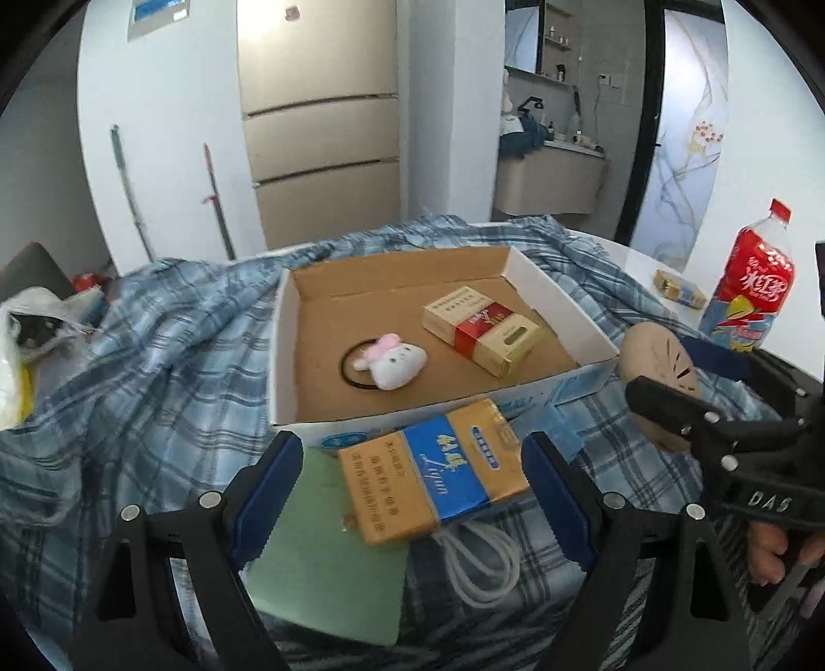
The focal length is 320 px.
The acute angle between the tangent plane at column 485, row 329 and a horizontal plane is 2°.
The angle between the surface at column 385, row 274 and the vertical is 8°.
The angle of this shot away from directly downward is 50°.
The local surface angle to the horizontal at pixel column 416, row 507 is 3°.
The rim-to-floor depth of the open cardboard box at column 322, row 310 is 4 cm.
